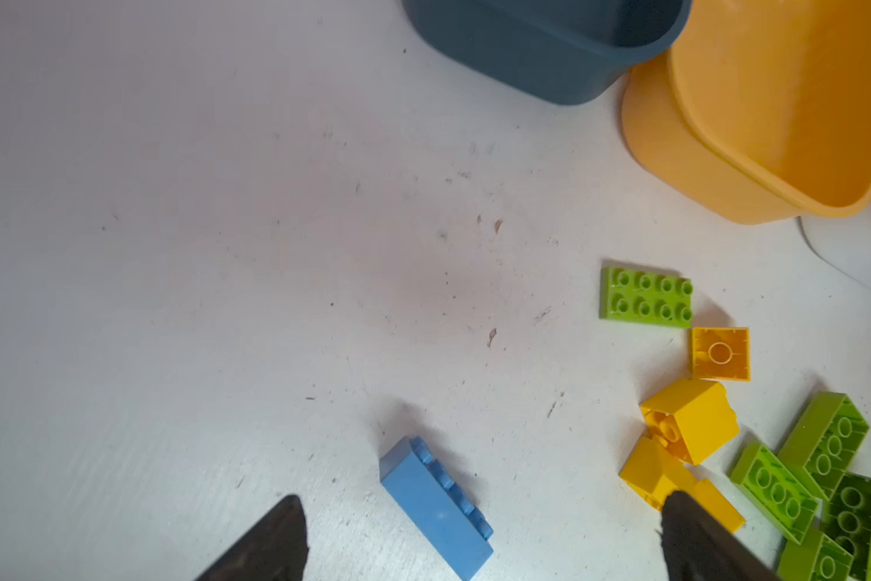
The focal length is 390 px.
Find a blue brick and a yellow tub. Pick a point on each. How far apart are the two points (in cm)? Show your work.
Blue brick: pixel (419, 484), depth: about 18.6 cm
Yellow tub: pixel (760, 116), depth: about 30.3 cm
Difference in the image plane: about 32.7 cm
Depth difference = 30.3 - 18.6 = 11.7 cm
Distance = sqrt(difference in the image plane^2 + depth difference^2) = sqrt(32.7^2 + 11.7^2) = 34.7 cm
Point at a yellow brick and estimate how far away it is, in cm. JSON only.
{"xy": [690, 416], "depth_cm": 22.9}
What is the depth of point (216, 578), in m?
0.068
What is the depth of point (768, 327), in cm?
29.1
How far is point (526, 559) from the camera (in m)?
0.227
